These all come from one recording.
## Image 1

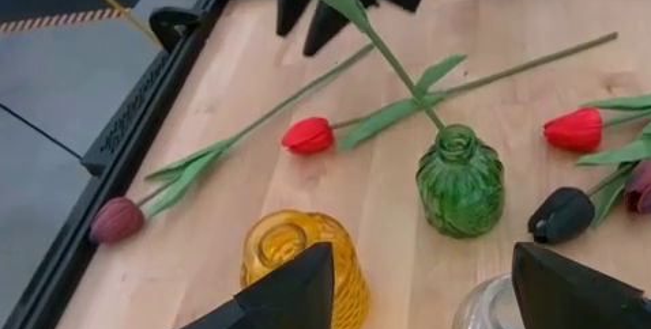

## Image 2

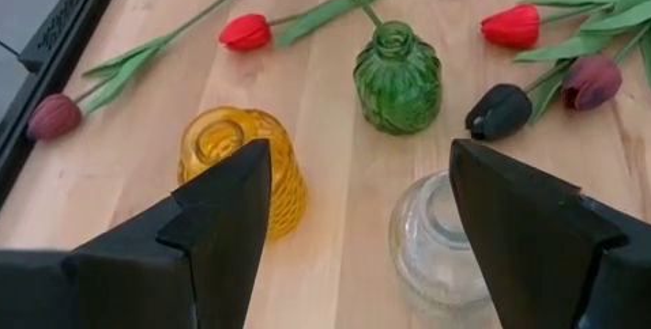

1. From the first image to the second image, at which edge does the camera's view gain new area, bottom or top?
bottom
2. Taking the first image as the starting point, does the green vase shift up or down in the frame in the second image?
up
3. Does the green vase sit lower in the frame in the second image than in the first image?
no
